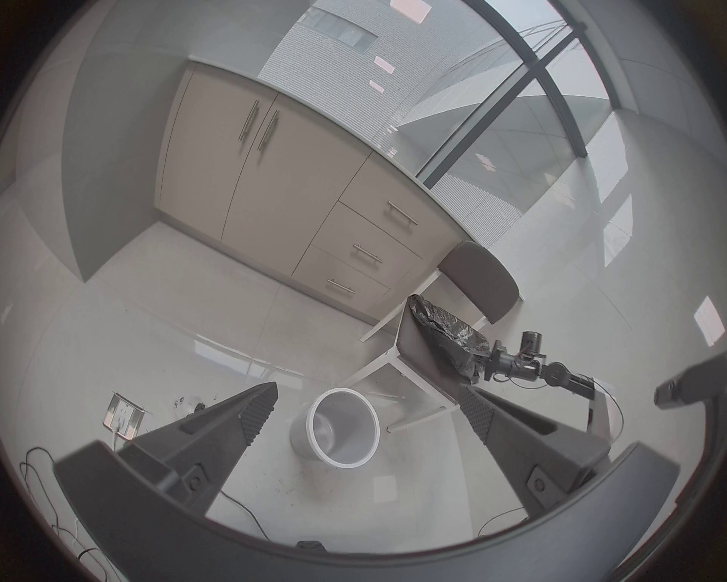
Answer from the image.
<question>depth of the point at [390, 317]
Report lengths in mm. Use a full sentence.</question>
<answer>The point at [390, 317] sits 968 millimetres from the camera.</answer>
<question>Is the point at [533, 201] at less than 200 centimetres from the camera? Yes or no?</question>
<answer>yes</answer>
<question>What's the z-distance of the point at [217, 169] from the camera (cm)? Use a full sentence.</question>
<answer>Relative to the camera, the point at [217, 169] sits at a depth of 55.8 centimetres.</answer>
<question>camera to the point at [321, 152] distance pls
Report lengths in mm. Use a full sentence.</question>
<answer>From the viewpoint of this photo, the point at [321, 152] is 571 millimetres away.</answer>
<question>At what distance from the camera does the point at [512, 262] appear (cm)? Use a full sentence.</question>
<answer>The camera sees the point at [512, 262] at a depth of 121.3 centimetres.</answer>
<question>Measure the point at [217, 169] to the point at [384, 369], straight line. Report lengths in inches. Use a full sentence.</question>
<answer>As the crow flies, the point at [217, 169] to the point at [384, 369] is 49.0 inches.</answer>
